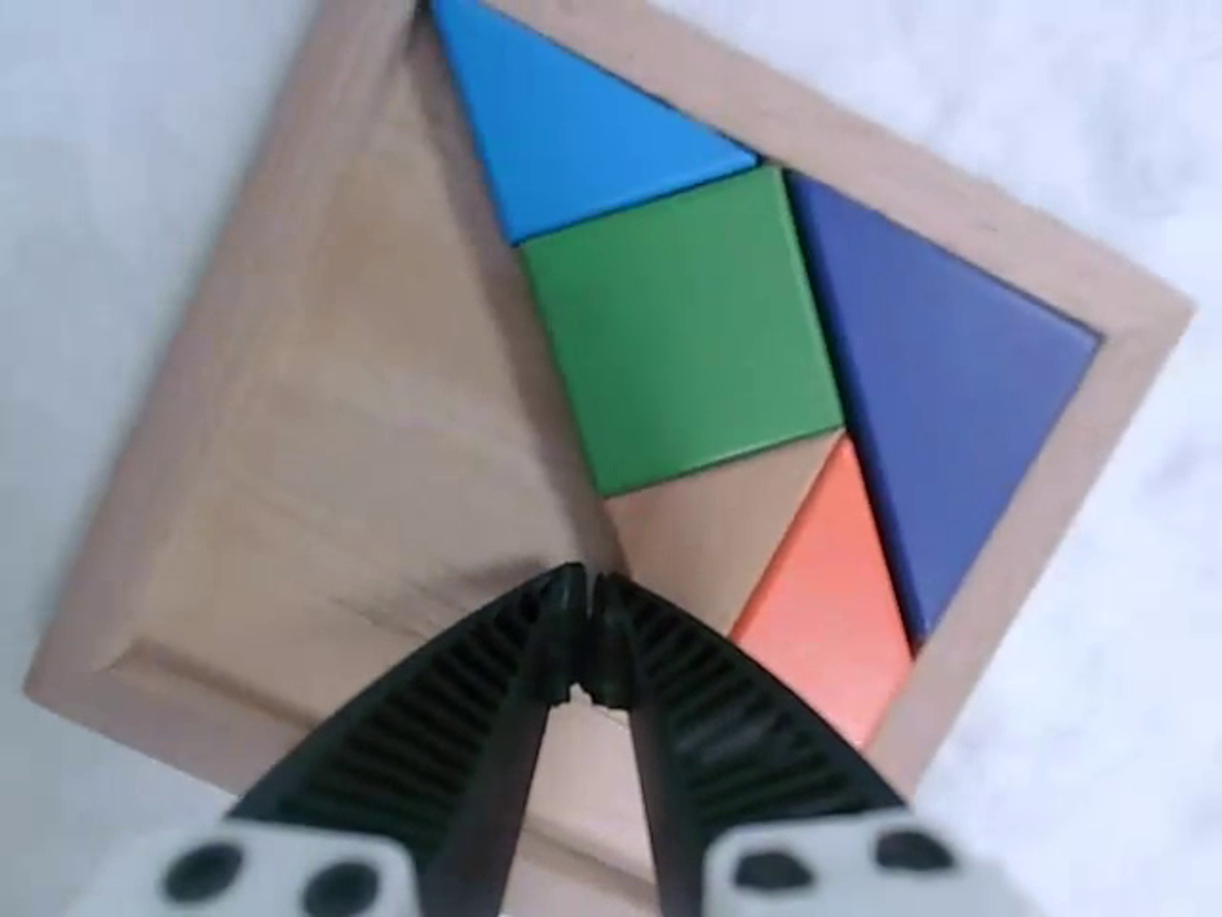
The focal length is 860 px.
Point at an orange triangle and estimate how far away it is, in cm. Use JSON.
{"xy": [831, 612], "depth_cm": 12.1}
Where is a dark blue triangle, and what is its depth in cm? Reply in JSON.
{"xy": [946, 409], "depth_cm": 12.0}
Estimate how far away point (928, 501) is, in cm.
12.1
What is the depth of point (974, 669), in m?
0.123
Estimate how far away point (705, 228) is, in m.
0.117
